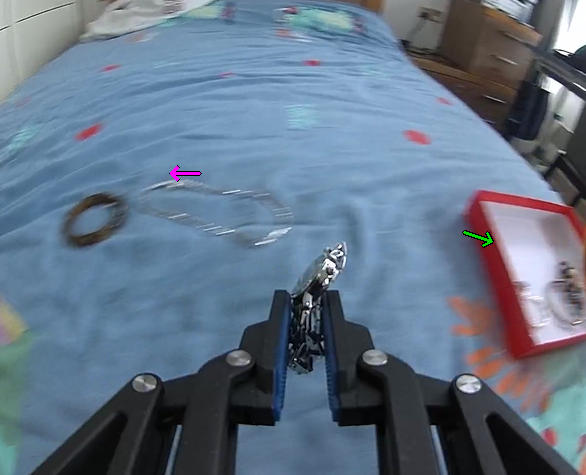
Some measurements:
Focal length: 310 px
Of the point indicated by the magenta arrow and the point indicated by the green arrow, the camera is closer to the point indicated by the green arrow.
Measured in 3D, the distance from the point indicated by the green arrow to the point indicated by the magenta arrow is 37.4 cm.
